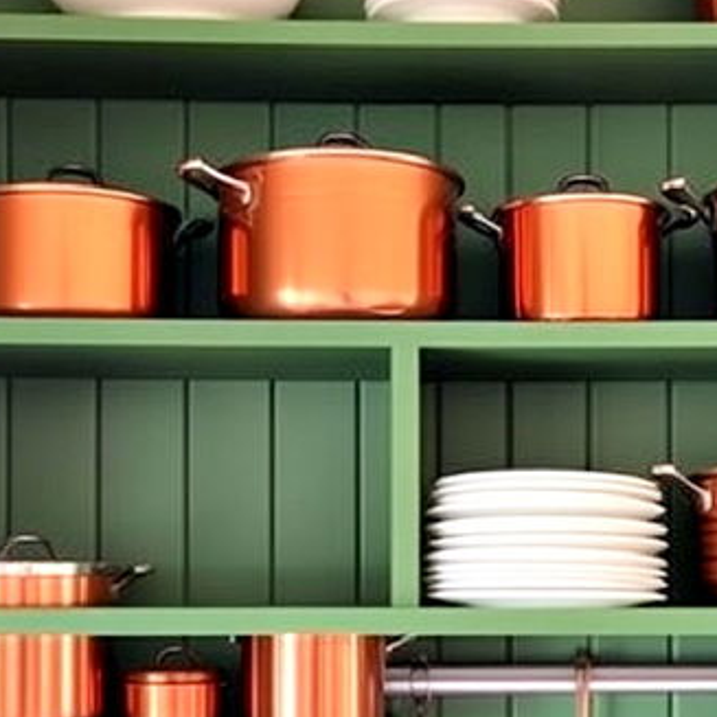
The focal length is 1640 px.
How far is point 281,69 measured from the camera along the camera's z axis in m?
1.78

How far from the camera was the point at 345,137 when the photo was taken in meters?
1.70

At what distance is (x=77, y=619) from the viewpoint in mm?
1577

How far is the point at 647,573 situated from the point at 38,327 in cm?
65

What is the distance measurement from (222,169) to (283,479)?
14.0 inches

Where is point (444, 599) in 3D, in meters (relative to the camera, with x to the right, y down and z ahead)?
(0.09, 0.24, 1.63)

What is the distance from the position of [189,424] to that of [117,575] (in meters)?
0.26

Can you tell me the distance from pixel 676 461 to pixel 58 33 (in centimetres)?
82

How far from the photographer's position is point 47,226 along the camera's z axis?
1.65m

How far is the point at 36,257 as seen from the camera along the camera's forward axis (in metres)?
1.65

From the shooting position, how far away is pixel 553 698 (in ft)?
6.07

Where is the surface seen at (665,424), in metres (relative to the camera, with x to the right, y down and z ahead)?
(0.35, 0.08, 1.88)

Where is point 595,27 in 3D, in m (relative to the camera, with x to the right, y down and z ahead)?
(0.24, -0.33, 1.67)

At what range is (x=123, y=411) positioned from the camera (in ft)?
6.17

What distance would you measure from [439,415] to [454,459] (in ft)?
0.18

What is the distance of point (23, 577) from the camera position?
5.26ft

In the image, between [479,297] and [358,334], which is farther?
[479,297]

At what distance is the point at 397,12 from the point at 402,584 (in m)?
0.59

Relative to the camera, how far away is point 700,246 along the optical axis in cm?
190
